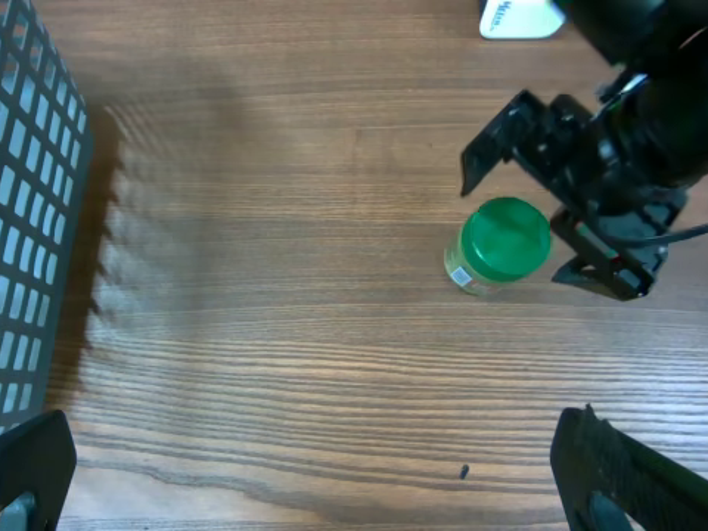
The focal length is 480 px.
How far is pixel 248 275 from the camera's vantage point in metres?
0.45

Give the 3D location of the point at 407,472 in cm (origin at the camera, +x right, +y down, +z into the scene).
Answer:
(4.5, 17.8, 41.4)

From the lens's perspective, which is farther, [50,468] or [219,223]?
[219,223]

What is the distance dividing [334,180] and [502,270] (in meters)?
0.19

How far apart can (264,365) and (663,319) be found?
0.37 m

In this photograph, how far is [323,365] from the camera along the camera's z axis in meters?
0.43

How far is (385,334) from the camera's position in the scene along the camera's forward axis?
44.4 cm

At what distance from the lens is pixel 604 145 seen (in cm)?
25.6

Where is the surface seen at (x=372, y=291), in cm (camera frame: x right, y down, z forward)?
(1.6, 2.4, 45.4)

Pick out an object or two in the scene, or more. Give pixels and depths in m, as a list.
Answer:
- jar (500,242): 0.385 m

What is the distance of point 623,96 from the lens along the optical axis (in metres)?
0.25

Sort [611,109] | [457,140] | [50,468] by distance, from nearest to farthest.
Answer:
[50,468] → [611,109] → [457,140]

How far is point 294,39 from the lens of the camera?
52.4 cm

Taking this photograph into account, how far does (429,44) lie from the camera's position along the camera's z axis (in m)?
0.53

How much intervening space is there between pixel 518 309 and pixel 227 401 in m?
0.28

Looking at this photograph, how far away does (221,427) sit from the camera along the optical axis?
1.350 ft

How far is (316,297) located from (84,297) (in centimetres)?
21.9
